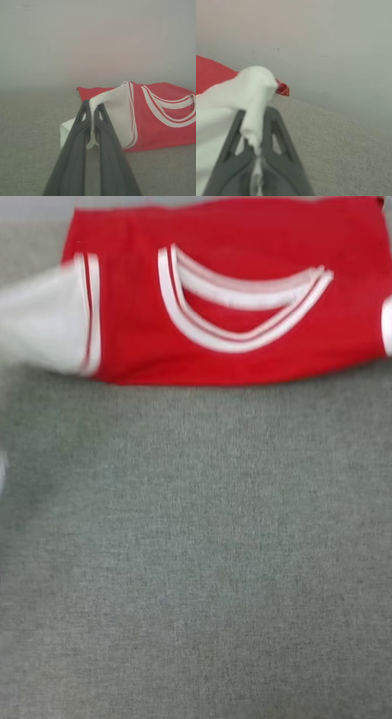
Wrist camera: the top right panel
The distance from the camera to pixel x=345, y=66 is forty-five centimetres.
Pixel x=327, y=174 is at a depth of twenty-six centimetres.
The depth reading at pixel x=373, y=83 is forty-six centimetres.
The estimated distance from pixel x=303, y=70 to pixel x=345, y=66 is six centimetres.
